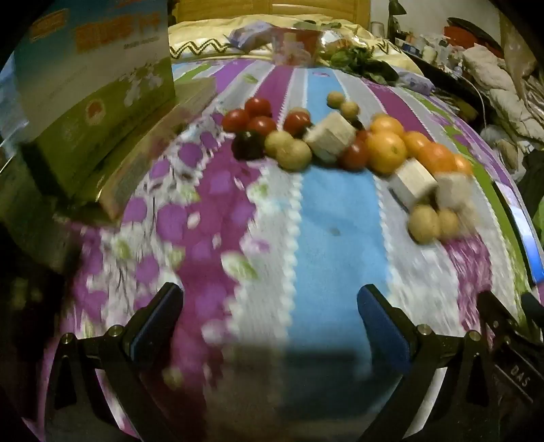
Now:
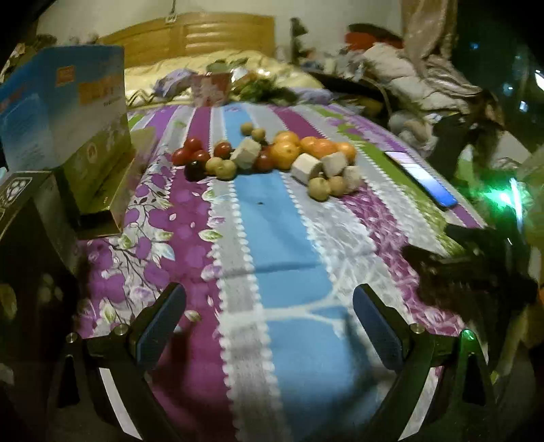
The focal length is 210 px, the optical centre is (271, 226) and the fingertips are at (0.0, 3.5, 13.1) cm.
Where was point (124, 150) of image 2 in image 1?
[159, 104]
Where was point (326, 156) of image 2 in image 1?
[444, 175]
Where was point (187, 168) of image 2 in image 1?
[237, 140]
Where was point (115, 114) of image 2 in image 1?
[146, 59]
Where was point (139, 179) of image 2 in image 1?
[167, 147]
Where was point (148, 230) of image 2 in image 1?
[151, 239]
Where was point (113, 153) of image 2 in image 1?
[136, 109]
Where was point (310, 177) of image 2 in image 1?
[417, 203]
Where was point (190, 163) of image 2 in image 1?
[243, 134]
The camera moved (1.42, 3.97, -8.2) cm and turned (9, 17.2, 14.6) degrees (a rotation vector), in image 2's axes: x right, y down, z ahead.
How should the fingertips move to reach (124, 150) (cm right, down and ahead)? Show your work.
In image 1: (159, 104)
Lens distortion: too large to triangulate
Estimated depth ≈ 22.1 cm
Right of the camera ≈ -20.1 cm
Down from the camera ≈ -10.5 cm
From the fingertips = (right, down, depth) − fingertips = (-20.1, -10.5, 22.1) − (0.0, 3.5, 13.1) = (-20.1, -14.0, 9.0) cm
If I closed now, would that point be between the fingertips? no
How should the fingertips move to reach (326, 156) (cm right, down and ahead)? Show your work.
In image 1: (444, 175)
Lens distortion: too large to triangulate
Estimated depth ≈ 23.0 cm
Right of the camera ≈ 6.5 cm
Down from the camera ≈ -8.3 cm
From the fingertips = (right, down, depth) − fingertips = (6.5, -8.3, 23.0) − (0.0, 3.5, 13.1) = (6.5, -11.8, 9.9) cm
If I closed now, would that point be between the fingertips? no
